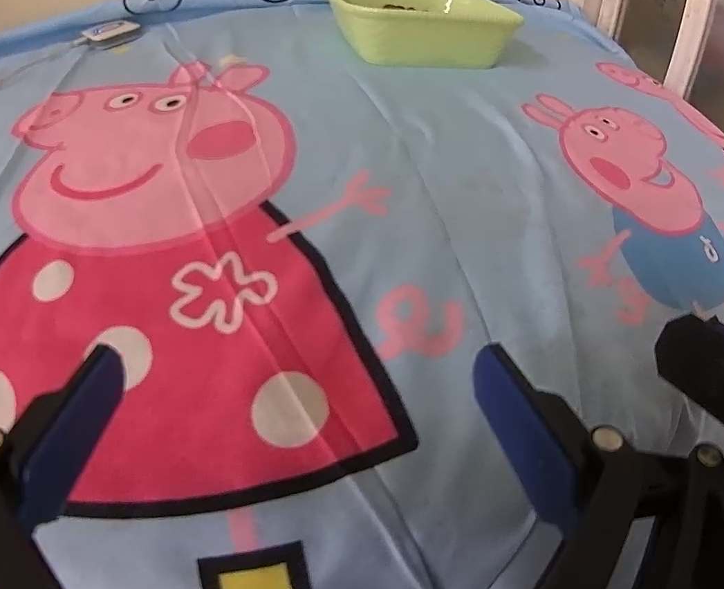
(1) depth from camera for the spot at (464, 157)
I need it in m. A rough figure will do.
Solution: About 0.24 m.
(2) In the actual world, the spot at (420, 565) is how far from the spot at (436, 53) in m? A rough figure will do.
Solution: About 0.35 m.
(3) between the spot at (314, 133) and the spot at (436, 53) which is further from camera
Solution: The spot at (436, 53).
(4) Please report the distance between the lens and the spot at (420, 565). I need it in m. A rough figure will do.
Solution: About 0.11 m.
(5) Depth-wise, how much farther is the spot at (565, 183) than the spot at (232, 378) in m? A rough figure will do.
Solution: About 0.09 m.
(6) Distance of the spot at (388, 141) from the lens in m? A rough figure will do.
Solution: About 0.25 m.
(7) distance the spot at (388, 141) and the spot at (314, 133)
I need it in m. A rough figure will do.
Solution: About 0.05 m.
